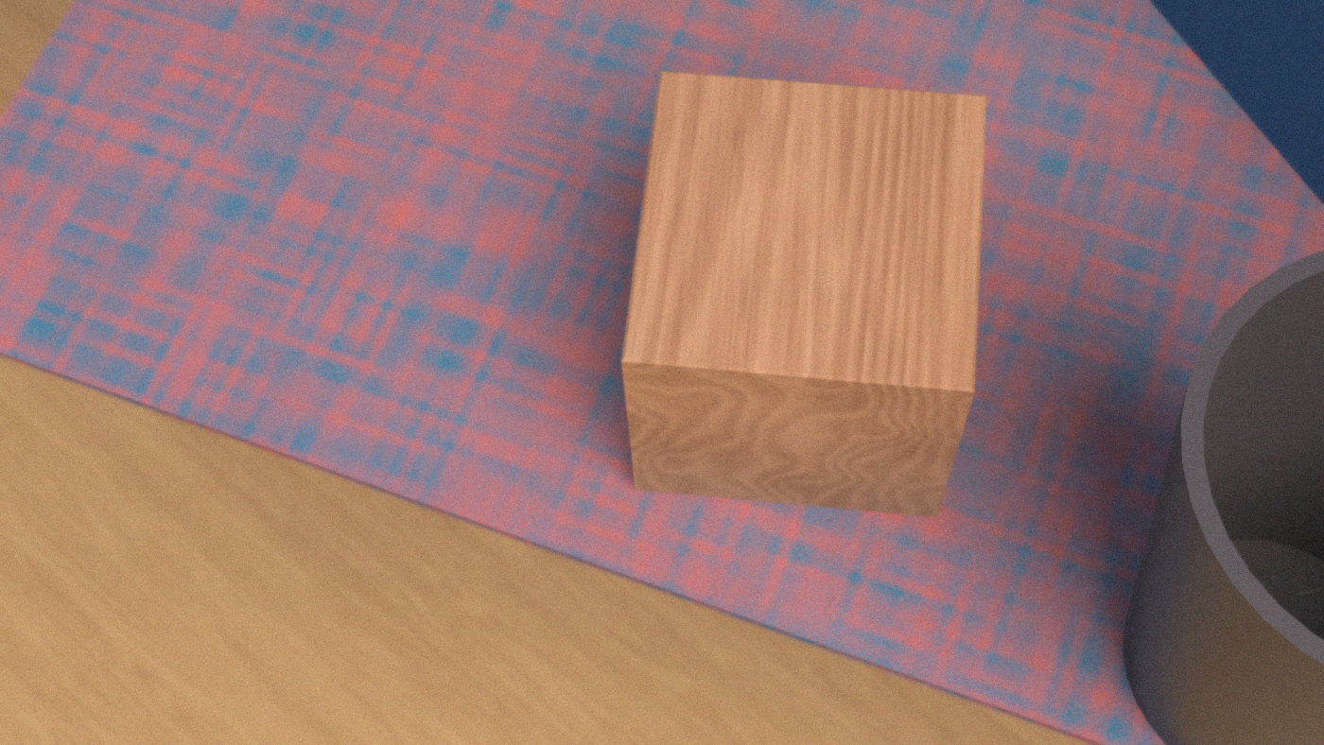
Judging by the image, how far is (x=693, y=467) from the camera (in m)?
0.334

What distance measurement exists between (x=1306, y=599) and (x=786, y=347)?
0.368 ft

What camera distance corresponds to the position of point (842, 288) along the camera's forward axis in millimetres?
301

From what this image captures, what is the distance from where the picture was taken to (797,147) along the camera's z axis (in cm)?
31.3

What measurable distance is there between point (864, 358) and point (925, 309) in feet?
0.045

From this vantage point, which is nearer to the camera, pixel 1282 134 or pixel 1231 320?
pixel 1231 320

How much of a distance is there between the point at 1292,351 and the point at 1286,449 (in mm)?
34

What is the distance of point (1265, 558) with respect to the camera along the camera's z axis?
33.4cm

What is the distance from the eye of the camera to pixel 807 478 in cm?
33.3

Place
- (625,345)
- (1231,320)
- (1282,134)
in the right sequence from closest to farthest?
(1231,320), (625,345), (1282,134)

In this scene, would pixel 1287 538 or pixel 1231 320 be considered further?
pixel 1287 538

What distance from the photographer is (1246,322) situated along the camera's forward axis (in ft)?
0.846

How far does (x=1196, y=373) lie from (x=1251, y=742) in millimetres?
69

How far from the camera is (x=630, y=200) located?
1.232 ft

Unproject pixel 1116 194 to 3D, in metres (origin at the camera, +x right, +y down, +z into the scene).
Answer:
(0.093, -0.036, 0.373)

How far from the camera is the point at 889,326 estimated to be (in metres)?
0.298

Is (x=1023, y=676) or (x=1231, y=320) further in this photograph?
(x=1023, y=676)

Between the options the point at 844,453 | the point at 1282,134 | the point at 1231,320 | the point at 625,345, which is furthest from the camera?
the point at 1282,134

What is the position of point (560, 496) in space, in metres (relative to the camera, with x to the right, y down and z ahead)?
(-0.019, 0.024, 0.348)

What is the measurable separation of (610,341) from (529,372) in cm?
1.7

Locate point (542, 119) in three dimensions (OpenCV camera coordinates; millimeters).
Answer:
(-25, -53, 385)

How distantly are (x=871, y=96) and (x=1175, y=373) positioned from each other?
89 millimetres

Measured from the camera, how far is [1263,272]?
1.195ft
